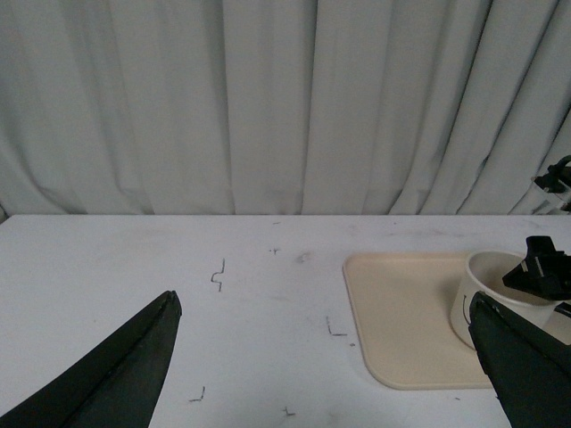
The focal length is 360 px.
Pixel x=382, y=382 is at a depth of 35.7cm.
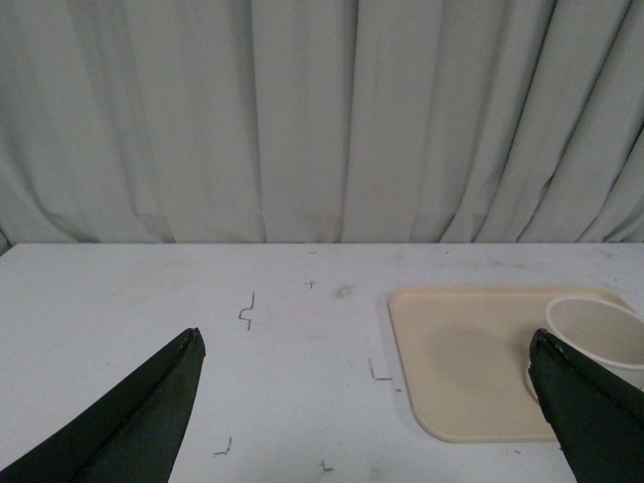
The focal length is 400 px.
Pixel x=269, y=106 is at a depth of 49.4cm.
